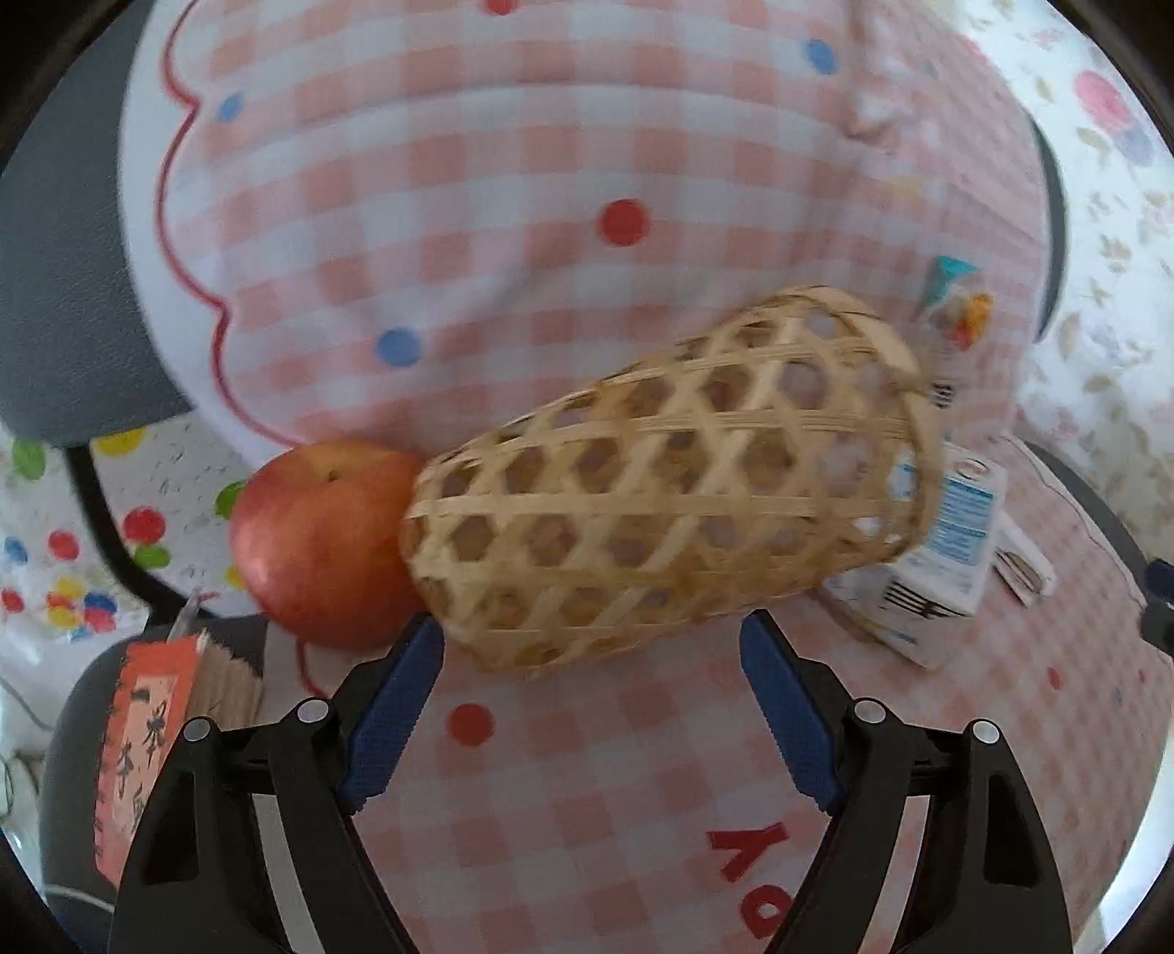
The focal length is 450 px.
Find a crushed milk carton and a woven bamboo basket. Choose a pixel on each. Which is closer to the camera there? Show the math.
Crushed milk carton: at (919, 601), depth: about 12.6 cm
Woven bamboo basket: at (719, 475), depth: about 9.1 cm
Depths: 9.1 < 12.6
Closer: woven bamboo basket
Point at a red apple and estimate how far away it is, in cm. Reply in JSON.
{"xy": [315, 518], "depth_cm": 11.4}
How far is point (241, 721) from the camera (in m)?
0.103
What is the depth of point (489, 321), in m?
0.127
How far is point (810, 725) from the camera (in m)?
0.070
